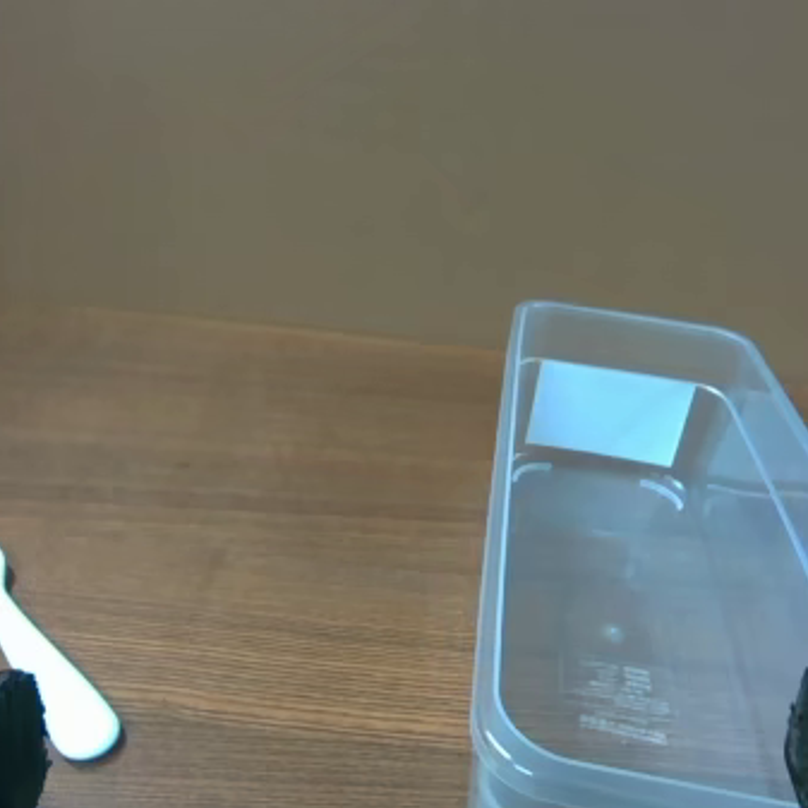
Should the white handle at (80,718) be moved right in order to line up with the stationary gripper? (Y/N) Y
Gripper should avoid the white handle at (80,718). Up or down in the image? up
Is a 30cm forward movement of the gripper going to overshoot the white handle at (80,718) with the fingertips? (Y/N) Y
